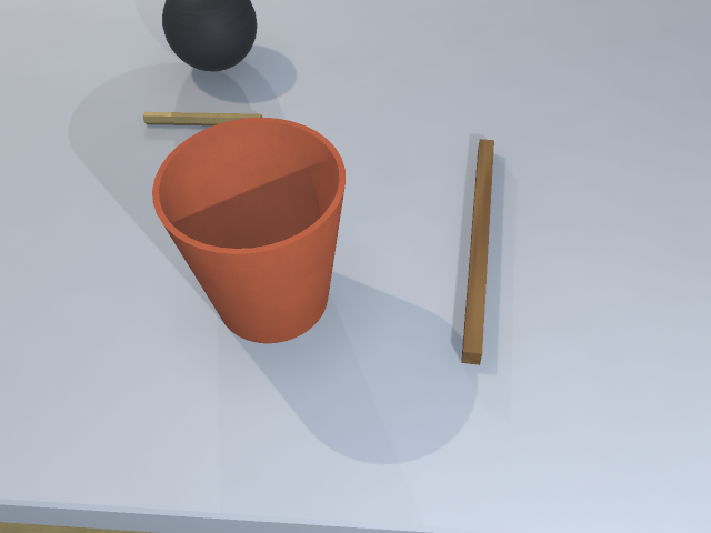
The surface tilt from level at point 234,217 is 81°.
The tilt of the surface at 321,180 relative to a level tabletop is 81°.
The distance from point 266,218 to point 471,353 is 13.4 cm.
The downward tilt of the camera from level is 51°.
